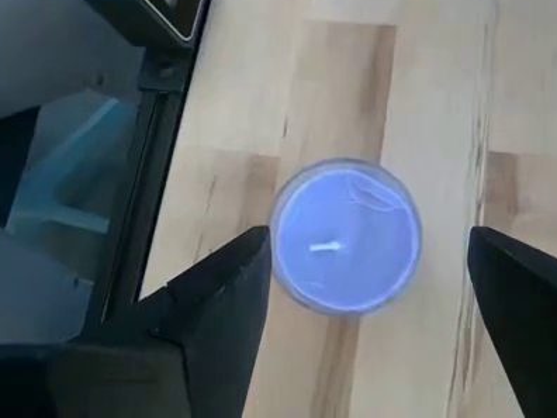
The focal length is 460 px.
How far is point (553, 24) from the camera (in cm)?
20.3
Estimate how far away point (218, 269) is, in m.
0.080
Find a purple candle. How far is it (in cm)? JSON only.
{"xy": [345, 235], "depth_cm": 15.6}
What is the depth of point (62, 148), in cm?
101.6
